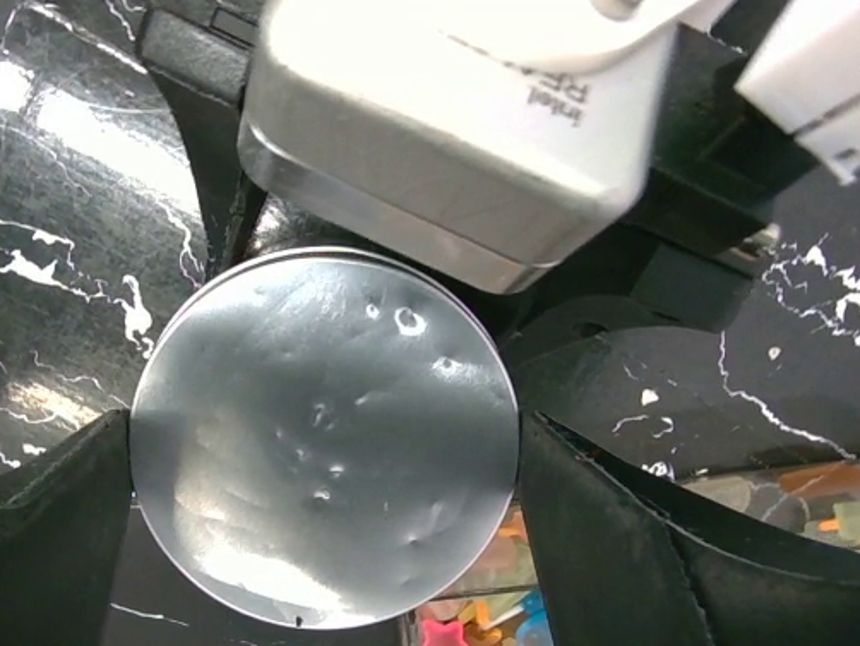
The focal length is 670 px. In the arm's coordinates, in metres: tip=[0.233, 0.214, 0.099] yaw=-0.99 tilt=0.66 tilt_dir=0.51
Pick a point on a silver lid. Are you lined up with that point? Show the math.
Silver lid: at (324, 432)
Going straight down, the gripper lands at: (326, 428)
Error right in the image ≈ -0.001 m
Error up in the image ≈ 0.002 m
Image right, in the arm's axes = (cos(yaw), sin(yaw)) = (cos(-0.99), sin(-0.99)) = (0.549, -0.836)
Image up, in the arm's axes = (-sin(yaw), cos(yaw)) = (0.836, 0.549)
Move = error right × image right + error up × image up = -0.001 × (0.549, -0.836) + 0.002 × (0.836, 0.549) = (0.001, 0.002) m
New position = tip + move = (0.233, 0.214) + (0.001, 0.002) = (0.234, 0.216) m
Length of the move = √(0.001² + 0.002²) = 0.002 m
Lined up (within 0.02 m)? 0.002 < 0.02, so yes
